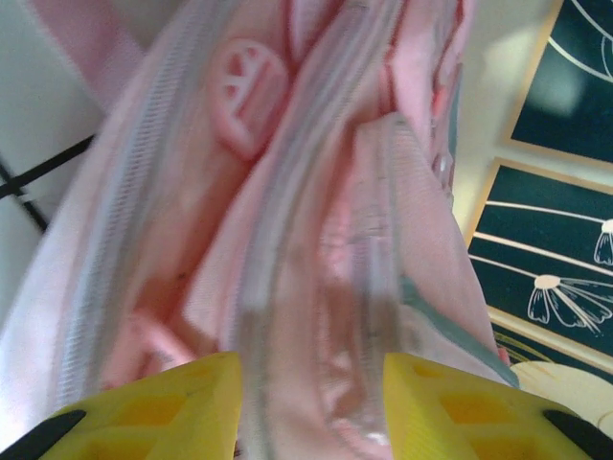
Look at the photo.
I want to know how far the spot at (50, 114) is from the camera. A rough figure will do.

Approx. 5 inches

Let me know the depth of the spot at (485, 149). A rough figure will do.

Approx. 22 inches

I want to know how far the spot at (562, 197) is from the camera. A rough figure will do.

Approx. 21 inches

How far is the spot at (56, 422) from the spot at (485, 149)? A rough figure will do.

Approx. 24 inches

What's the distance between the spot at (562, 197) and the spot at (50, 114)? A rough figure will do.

Approx. 24 inches

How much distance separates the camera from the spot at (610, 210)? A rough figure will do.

Approx. 20 inches

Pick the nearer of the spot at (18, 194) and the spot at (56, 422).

The spot at (56, 422)

